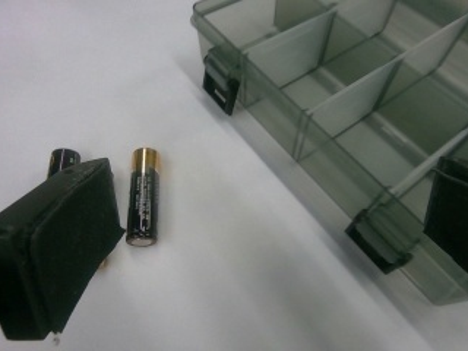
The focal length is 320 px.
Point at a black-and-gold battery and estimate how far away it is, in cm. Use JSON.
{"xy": [142, 231], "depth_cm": 14.7}
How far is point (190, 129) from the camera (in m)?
0.19
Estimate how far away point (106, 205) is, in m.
0.08
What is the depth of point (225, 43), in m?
0.16
